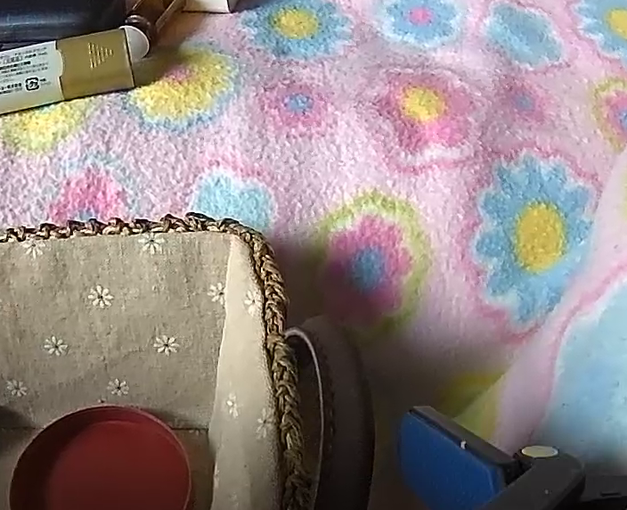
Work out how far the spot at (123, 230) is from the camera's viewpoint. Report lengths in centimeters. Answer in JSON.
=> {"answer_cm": 23}
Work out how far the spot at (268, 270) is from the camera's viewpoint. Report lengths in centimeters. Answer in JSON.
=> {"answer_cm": 22}
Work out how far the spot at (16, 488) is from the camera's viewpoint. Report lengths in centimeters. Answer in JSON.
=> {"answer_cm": 24}
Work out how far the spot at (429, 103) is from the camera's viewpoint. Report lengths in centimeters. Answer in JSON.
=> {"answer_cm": 29}
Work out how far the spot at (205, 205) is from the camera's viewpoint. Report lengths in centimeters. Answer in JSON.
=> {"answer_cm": 27}
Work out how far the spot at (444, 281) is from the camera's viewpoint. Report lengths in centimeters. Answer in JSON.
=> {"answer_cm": 26}
